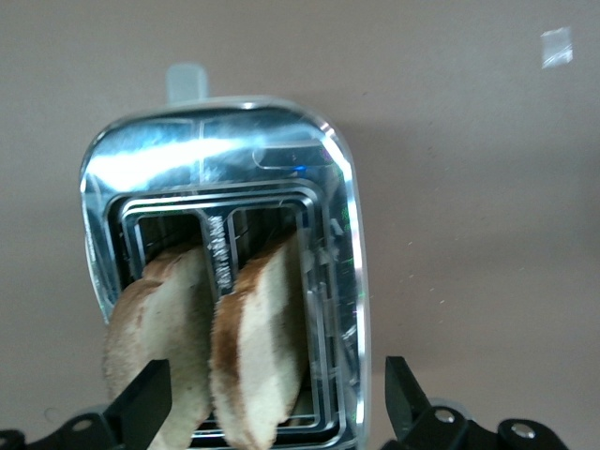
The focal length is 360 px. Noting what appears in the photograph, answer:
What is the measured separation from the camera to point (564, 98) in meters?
0.338

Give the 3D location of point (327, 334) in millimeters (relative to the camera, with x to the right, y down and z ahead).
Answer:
(14, 59, 205)

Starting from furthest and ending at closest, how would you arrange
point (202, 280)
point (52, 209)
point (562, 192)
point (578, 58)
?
1. point (52, 209)
2. point (562, 192)
3. point (578, 58)
4. point (202, 280)

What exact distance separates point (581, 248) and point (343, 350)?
0.315 m

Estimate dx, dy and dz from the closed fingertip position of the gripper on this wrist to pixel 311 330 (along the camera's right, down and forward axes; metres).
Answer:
(0.015, -0.005, 0.042)

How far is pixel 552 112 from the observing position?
341mm

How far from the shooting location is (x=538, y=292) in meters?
0.384

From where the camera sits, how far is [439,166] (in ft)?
1.171

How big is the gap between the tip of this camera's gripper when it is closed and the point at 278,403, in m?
0.048

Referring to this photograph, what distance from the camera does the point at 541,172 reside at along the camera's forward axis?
0.355m

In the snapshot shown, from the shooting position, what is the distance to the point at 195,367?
208mm

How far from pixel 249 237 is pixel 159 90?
0.738ft

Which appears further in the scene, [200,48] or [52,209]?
[52,209]

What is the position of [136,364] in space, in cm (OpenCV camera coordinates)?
(-7.6, 6.2, 16.4)

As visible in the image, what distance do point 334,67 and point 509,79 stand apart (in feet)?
0.537

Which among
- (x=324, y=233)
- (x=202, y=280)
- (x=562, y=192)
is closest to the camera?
(x=324, y=233)

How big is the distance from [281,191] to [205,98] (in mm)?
214

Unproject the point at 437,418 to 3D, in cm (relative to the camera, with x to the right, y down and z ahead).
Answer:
(3.8, 5.4, 10.3)

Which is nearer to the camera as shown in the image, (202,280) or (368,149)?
(202,280)

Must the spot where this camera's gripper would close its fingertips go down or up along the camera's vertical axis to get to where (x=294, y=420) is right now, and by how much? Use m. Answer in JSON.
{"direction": "down", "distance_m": 0.057}

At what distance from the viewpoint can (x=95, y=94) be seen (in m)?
0.353

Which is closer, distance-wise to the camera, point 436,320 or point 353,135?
point 353,135

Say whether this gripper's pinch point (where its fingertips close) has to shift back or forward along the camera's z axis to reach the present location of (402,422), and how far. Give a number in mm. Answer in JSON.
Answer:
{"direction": "back", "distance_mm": 42}

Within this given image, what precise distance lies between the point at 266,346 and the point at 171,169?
103mm

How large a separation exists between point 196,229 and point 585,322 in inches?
16.48

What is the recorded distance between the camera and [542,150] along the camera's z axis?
1.147 ft

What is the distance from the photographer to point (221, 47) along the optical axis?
339mm
